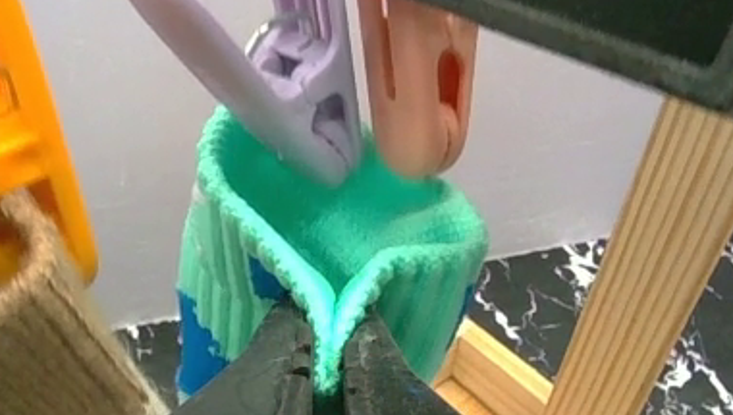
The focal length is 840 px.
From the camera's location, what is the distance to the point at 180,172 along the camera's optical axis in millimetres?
557

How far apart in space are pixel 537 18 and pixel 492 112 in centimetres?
51.1

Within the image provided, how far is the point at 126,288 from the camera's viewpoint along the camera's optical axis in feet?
1.970

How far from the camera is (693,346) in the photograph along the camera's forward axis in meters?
0.643

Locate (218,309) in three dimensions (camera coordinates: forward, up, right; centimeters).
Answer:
(14.9, -1.8, -2.7)

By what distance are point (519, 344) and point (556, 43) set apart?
54.8 centimetres

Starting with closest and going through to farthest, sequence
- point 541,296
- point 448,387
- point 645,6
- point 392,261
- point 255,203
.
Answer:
point 645,6 → point 392,261 → point 255,203 → point 448,387 → point 541,296

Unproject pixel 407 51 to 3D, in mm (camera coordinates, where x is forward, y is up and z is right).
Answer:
(140, 26, 7)

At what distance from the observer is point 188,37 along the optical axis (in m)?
0.121

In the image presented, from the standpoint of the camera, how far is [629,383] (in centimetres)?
43.9

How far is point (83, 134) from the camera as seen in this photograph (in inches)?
20.39

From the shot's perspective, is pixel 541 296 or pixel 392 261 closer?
pixel 392 261

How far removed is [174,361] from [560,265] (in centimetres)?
32.4

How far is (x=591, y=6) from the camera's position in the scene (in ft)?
0.344

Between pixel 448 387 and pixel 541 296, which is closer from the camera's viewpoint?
pixel 448 387

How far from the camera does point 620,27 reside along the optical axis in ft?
0.335

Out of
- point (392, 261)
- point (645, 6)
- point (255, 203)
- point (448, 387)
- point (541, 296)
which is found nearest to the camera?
point (645, 6)

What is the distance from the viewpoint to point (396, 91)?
14.4cm

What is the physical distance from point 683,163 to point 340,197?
0.241m

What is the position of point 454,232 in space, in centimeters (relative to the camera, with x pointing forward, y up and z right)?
(14.5, -0.4, 1.5)

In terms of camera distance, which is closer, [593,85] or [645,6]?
[645,6]

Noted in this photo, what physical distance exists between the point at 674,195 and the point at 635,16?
0.287m

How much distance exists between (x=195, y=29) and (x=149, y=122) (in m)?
0.425
